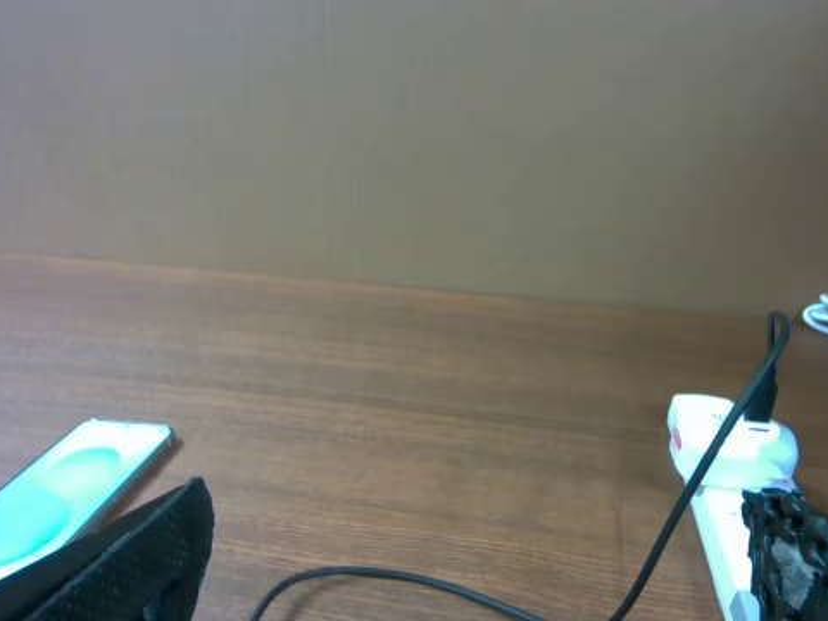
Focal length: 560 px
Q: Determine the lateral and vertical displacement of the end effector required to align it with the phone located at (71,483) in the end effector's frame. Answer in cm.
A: Move 25.1 centimetres left and 16.5 centimetres down.
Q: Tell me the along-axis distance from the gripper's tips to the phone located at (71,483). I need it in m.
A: The phone located at (71,483) is 0.188 metres ahead.
